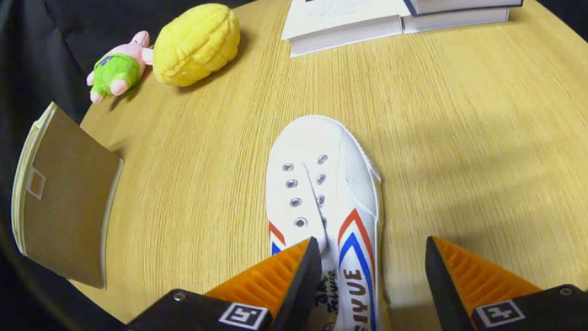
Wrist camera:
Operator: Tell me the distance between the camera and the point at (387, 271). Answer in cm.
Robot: 18.5
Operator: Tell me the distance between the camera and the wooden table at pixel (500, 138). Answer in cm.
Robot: 19.0
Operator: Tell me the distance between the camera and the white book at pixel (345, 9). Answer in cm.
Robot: 32.5
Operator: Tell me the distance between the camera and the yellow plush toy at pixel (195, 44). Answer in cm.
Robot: 35.1
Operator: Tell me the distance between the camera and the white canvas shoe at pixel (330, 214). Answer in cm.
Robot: 17.9
